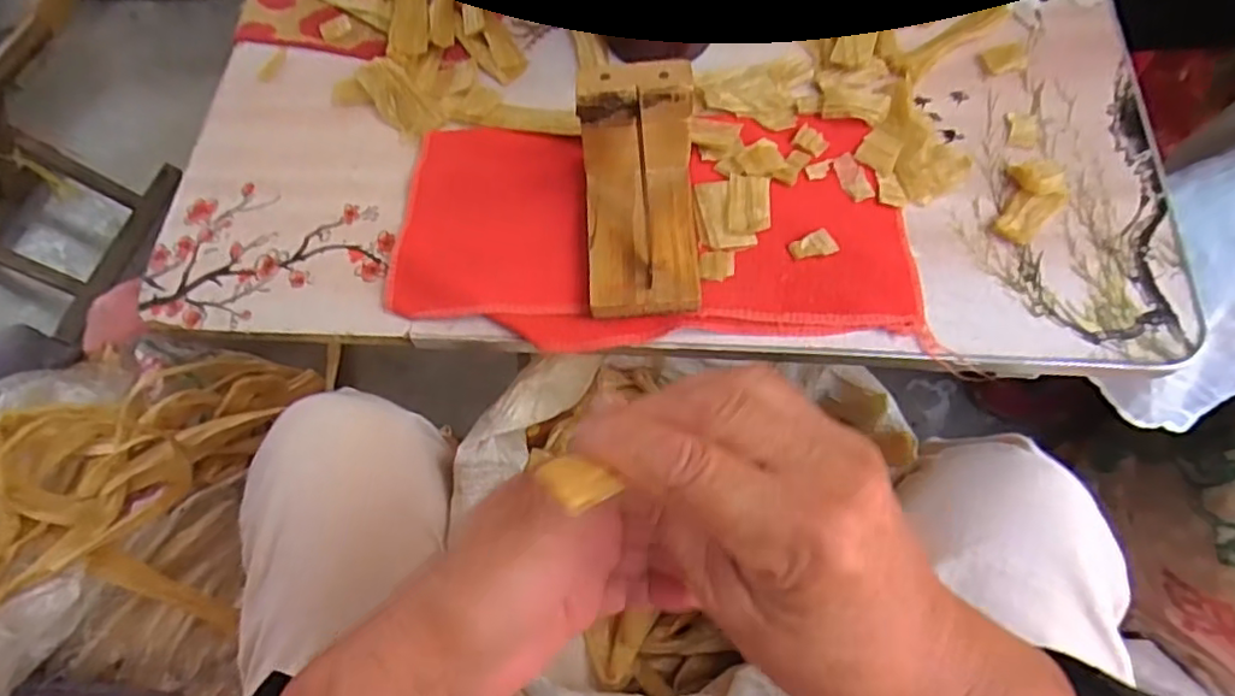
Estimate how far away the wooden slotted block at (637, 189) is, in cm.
36.5
